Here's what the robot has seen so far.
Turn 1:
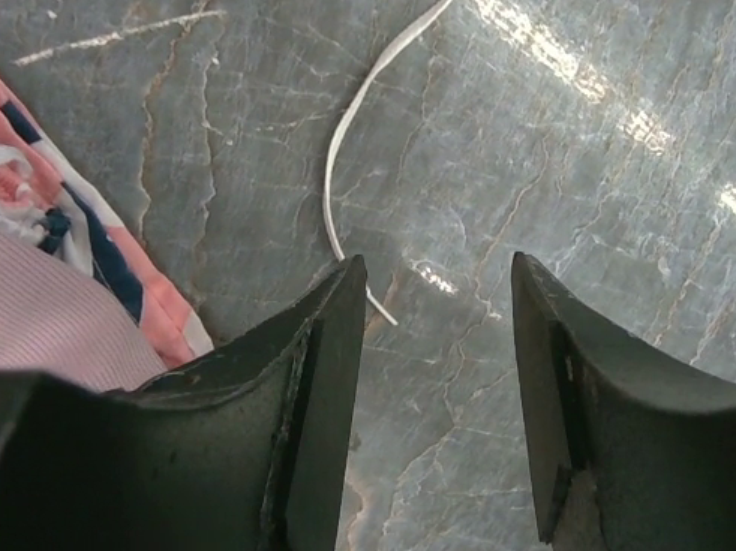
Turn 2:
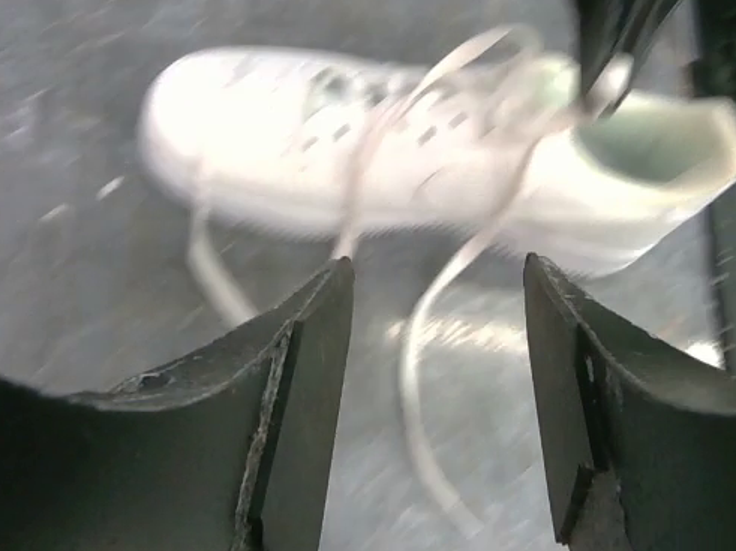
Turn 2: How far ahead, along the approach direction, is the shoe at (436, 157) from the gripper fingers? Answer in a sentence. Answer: It's 9.9 centimeters.
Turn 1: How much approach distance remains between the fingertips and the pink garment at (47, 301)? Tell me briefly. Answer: 0.7 centimeters or so.
